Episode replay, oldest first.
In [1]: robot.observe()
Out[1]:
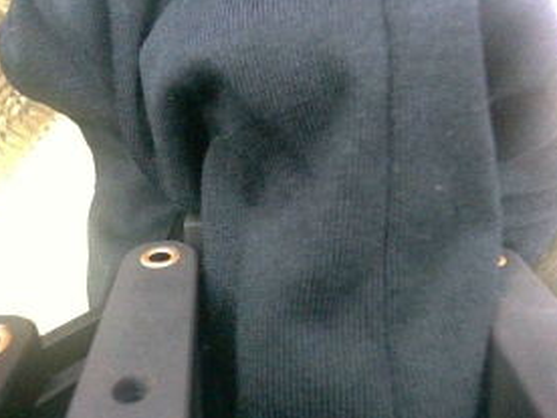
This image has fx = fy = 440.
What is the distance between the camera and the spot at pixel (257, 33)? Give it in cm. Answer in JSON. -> {"value_cm": 6.3}
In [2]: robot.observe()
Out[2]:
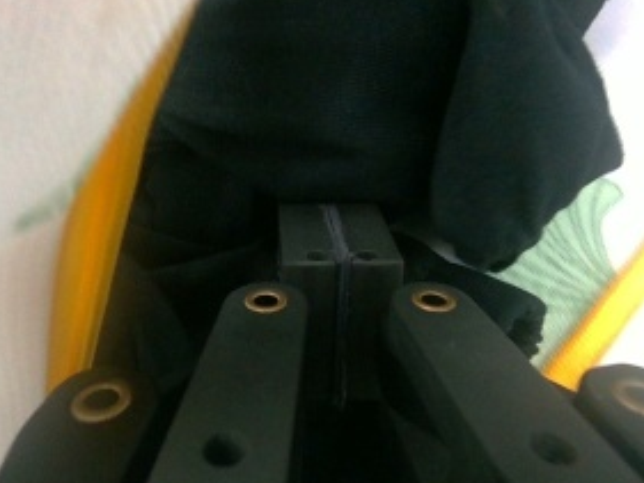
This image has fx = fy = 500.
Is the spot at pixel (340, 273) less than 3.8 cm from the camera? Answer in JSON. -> {"value": false}
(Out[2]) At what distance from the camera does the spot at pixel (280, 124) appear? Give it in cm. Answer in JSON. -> {"value_cm": 8.8}
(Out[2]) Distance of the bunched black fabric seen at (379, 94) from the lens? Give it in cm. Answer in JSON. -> {"value_cm": 8.6}
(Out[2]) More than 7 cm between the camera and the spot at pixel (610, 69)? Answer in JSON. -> {"value": true}
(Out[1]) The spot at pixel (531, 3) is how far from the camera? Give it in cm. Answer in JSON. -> {"value_cm": 6.9}
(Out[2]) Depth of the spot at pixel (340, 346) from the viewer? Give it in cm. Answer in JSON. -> {"value_cm": 8.0}
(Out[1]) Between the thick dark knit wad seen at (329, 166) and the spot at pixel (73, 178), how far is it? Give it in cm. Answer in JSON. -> {"value_cm": 29.3}
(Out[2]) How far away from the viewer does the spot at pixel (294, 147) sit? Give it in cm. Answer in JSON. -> {"value_cm": 9.0}
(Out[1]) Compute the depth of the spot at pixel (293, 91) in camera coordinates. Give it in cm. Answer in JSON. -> {"value_cm": 6.3}
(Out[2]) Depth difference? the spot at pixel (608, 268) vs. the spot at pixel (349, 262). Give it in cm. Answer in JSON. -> {"value_cm": 2.9}
